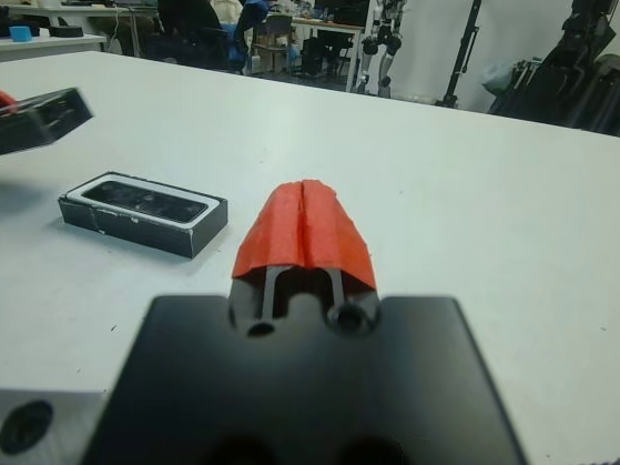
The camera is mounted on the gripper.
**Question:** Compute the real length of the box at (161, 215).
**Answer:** Maybe 10.7 centimetres.

